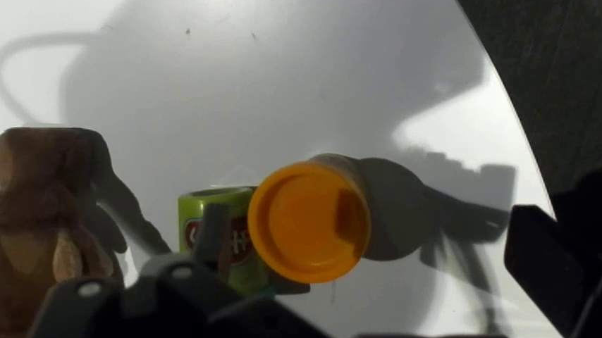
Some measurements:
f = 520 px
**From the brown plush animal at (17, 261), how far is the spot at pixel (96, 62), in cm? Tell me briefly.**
Approximately 11.3 cm.

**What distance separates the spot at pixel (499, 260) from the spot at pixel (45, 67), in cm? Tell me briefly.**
~26.6 cm

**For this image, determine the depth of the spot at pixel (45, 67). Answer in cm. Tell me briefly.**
29.0 cm from the camera.

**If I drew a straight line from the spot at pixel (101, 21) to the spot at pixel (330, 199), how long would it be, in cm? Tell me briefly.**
Roughly 16.4 cm in a straight line.

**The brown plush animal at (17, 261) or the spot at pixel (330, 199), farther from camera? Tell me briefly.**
The brown plush animal at (17, 261).

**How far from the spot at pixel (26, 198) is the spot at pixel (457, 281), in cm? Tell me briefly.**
That's roughly 21.9 cm.

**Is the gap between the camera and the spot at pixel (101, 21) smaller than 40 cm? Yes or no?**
yes

